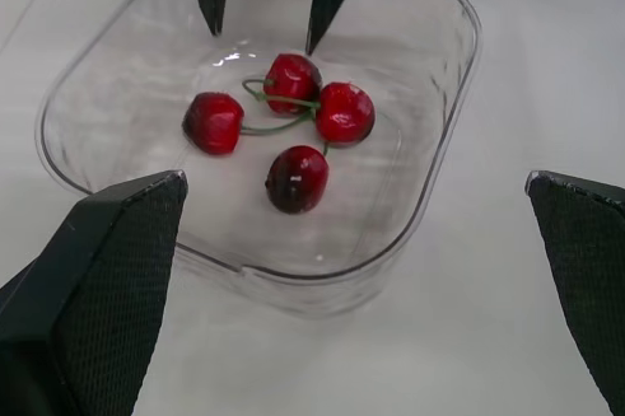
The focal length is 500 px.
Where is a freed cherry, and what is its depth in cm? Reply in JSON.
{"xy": [213, 121], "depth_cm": 24.5}
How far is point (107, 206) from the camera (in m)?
0.074
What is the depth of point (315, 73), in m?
0.265
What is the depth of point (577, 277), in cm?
8.4
